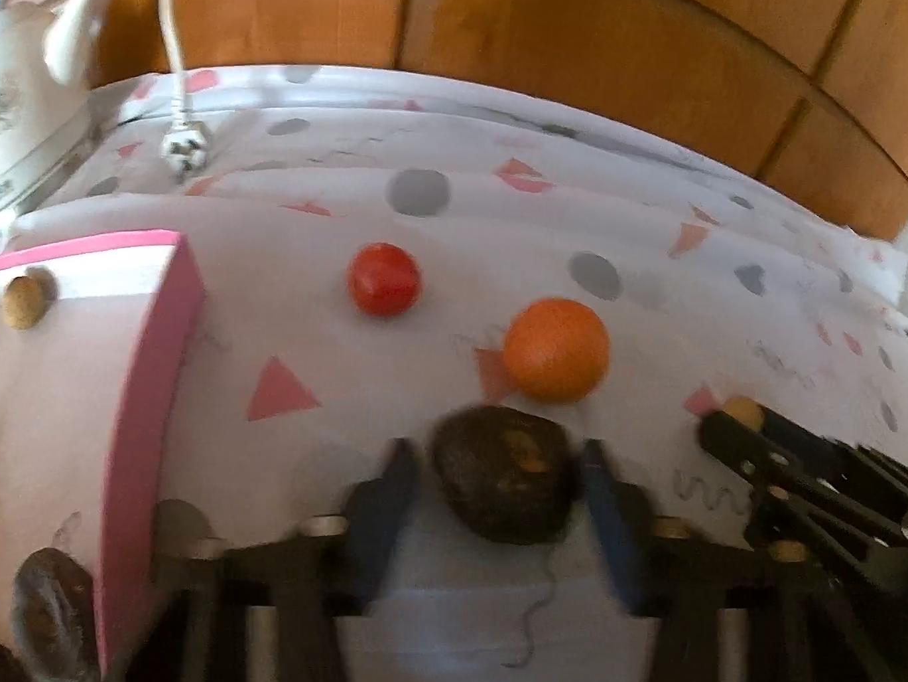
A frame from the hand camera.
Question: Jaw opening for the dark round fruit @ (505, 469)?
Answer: 1.5 inches

